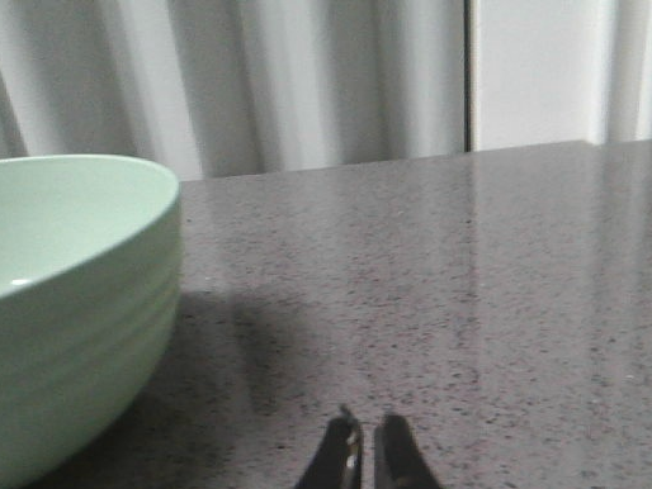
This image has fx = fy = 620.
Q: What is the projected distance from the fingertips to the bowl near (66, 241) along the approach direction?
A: 21.3 cm more.
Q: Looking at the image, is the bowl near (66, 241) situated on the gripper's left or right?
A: It's left for the bowl near (66, 241).
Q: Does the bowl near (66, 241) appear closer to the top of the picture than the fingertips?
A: Yes.
